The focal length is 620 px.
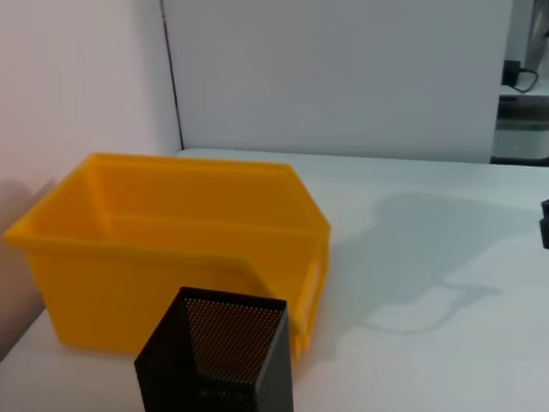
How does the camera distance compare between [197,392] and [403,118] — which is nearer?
[197,392]

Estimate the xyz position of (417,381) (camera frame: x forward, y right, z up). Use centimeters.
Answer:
(47.3, 10.8, -13.3)

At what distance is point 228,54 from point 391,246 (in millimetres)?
334

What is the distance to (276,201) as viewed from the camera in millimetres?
538

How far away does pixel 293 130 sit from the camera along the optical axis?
2.694ft

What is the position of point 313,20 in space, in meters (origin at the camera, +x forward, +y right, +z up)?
(0.750, 0.046, 0.221)

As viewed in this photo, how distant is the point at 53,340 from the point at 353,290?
267mm

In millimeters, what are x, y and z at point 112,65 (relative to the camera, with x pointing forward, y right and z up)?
(688, -178, 155)

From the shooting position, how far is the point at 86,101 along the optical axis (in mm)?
646

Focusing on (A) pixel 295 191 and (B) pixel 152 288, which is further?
(A) pixel 295 191

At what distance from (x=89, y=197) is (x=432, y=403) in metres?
0.332

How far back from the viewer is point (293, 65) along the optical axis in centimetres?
78.1

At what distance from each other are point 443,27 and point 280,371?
1.627 feet

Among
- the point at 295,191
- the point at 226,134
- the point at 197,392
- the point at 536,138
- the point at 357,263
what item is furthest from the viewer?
the point at 536,138

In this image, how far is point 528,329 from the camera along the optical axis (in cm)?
51.6

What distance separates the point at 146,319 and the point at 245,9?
43.6 centimetres

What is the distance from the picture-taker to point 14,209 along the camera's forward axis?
1.811 feet

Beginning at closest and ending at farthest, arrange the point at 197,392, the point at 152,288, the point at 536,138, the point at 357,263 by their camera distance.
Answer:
the point at 197,392, the point at 152,288, the point at 357,263, the point at 536,138

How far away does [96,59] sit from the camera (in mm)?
659

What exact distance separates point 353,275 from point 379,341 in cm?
9.2

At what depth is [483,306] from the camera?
21.42 inches

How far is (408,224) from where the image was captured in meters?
0.663
